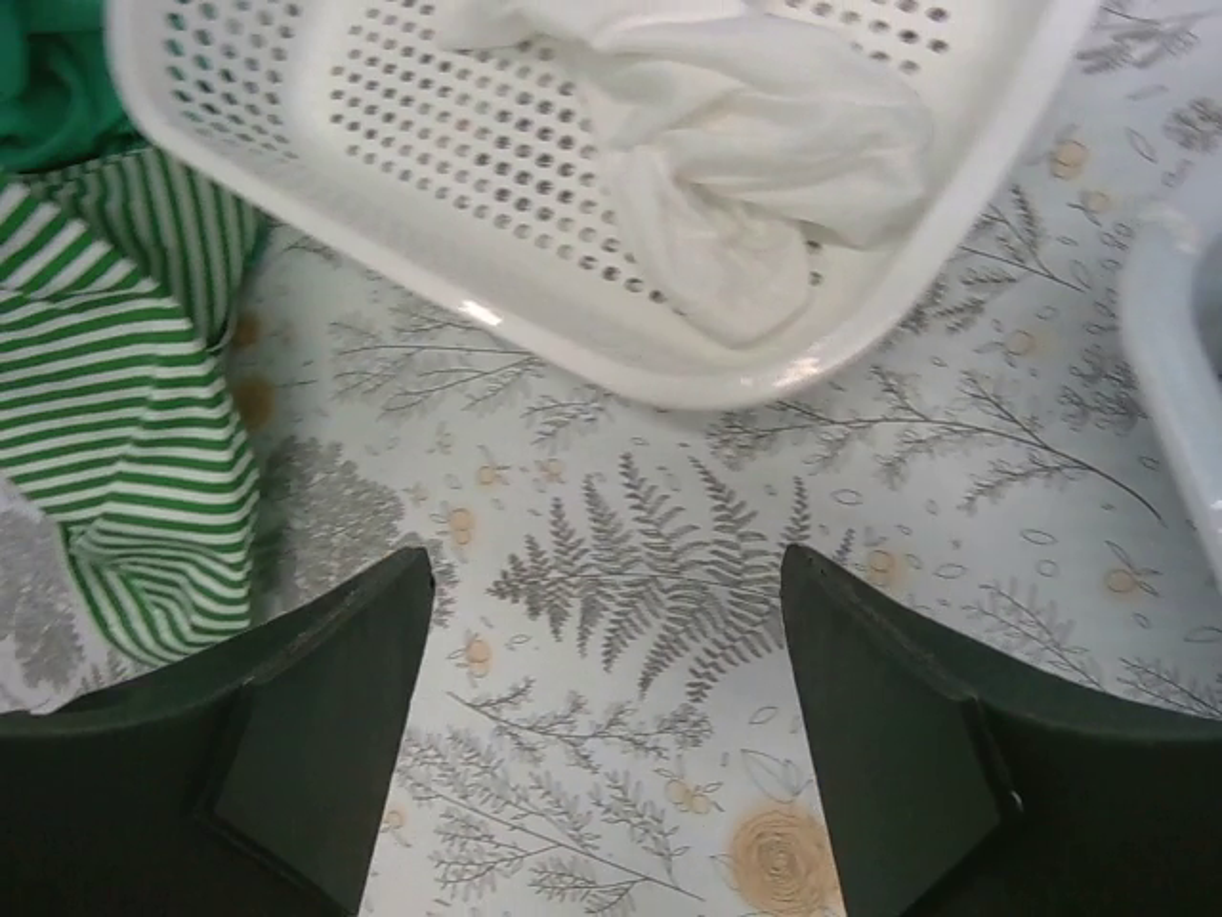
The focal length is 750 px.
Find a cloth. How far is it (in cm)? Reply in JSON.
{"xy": [121, 428], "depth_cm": 32.6}
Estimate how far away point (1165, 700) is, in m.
0.251
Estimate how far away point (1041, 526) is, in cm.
26.5
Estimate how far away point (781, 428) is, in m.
0.297
